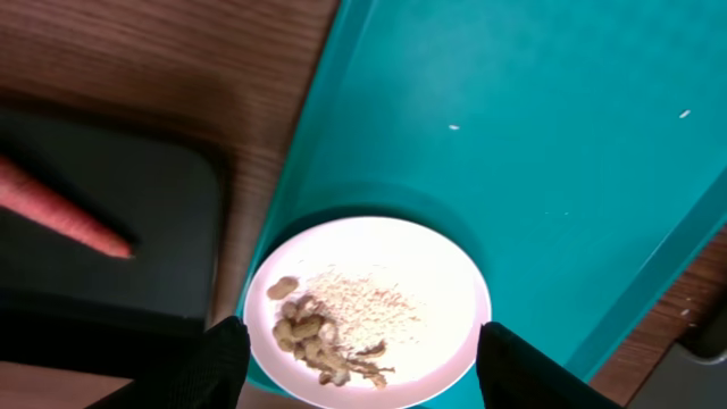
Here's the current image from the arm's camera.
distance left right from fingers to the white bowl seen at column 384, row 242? Right 1.5 cm
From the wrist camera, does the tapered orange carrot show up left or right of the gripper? Left
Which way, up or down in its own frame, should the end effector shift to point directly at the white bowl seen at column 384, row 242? Down
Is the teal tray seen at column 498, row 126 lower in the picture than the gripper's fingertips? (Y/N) N
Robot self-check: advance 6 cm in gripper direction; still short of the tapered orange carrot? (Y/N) Y
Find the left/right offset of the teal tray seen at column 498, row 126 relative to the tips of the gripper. Right 8.8 cm
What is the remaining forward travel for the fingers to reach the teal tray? 17.0 cm
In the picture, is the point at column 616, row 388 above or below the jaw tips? Below
